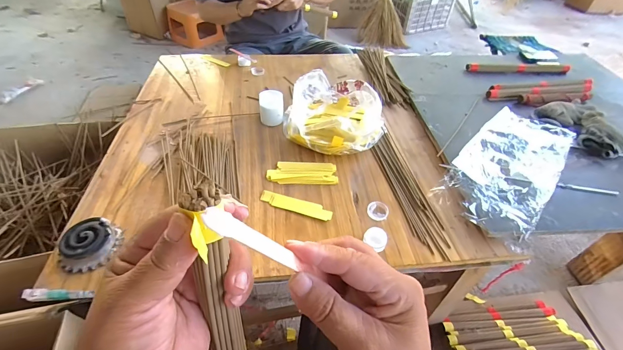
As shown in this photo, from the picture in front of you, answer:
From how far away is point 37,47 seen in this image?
1748mm

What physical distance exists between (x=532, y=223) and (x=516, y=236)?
1.58 inches

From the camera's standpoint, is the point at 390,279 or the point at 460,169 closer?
the point at 390,279

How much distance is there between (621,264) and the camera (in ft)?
2.64

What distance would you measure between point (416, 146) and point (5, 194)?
0.90 meters

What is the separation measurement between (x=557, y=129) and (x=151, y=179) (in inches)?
34.23

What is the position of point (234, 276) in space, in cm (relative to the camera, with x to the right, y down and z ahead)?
(-4.4, 5.8, 17.3)

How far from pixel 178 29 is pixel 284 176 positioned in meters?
1.81

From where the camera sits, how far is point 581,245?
3.316 feet

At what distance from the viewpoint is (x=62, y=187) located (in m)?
0.66

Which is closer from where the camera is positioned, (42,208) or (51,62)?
(42,208)

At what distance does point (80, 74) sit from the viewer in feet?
5.31

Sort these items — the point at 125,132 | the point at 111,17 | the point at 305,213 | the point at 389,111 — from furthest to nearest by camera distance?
the point at 111,17 > the point at 389,111 > the point at 125,132 > the point at 305,213

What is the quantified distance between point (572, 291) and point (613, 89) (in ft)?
2.03

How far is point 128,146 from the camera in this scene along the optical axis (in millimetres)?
643

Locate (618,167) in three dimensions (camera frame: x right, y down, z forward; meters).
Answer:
(0.640, -0.015, 0.635)

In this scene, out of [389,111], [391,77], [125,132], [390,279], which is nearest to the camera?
[390,279]

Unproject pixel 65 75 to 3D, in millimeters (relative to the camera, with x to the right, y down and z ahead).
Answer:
(-1295, -526, 1601)

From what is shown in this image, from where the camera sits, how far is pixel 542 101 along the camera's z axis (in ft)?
2.62

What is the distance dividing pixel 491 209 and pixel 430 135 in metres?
0.23

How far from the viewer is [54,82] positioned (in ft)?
5.11

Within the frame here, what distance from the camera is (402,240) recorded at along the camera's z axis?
1.702ft
